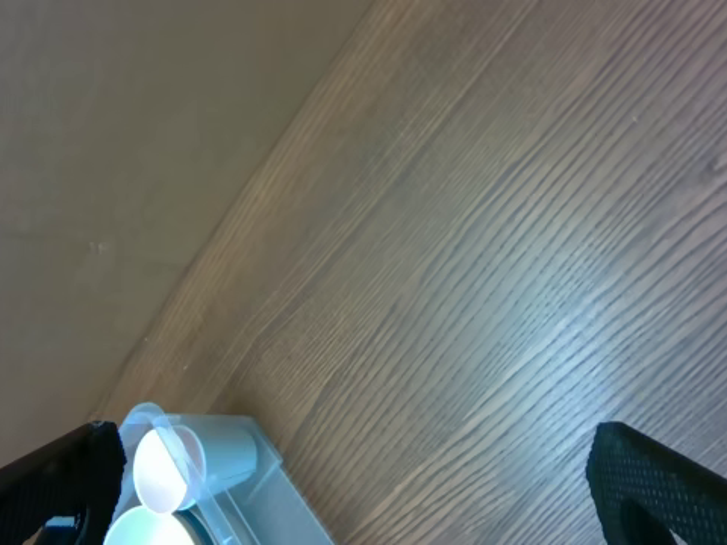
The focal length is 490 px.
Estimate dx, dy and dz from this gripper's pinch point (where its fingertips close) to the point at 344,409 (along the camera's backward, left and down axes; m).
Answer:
(-0.392, 0.016, 0.101)

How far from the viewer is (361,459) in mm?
470

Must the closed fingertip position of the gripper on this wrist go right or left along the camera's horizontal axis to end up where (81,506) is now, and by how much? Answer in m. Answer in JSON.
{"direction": "left", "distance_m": 0.046}

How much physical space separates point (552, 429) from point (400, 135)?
306 millimetres

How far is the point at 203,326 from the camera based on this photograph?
23.90 inches

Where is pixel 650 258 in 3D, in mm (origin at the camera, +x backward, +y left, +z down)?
(-373, -215, -11)

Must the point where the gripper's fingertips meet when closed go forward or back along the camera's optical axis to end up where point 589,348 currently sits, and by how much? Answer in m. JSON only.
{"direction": "forward", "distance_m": 0.290}

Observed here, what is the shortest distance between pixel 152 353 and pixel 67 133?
1.048 ft

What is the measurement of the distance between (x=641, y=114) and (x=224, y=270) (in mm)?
460

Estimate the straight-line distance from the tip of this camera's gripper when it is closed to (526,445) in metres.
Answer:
0.347

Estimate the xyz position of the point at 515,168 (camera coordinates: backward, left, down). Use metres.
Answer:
(-0.435, -0.134, -0.091)

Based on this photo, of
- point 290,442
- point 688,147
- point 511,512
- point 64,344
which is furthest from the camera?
point 64,344

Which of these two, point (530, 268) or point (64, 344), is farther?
point (64, 344)

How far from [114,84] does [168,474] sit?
13.70 inches

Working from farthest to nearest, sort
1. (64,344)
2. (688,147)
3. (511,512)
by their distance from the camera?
(64,344) > (511,512) > (688,147)

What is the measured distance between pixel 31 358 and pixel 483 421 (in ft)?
1.708

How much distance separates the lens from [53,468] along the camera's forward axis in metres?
0.076

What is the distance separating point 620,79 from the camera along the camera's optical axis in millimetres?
401

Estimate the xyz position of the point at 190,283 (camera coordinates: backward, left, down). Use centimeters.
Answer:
(-63.2, 22.5, 1.5)

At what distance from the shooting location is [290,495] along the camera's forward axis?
1.650 feet

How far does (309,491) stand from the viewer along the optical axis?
1.621 ft

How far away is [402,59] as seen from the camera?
51.3 cm

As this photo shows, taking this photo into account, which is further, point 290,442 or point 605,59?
point 290,442

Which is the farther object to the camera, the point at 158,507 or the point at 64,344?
the point at 64,344

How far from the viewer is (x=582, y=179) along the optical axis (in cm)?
40.5

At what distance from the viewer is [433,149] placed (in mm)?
479

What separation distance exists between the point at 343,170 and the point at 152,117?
198 mm
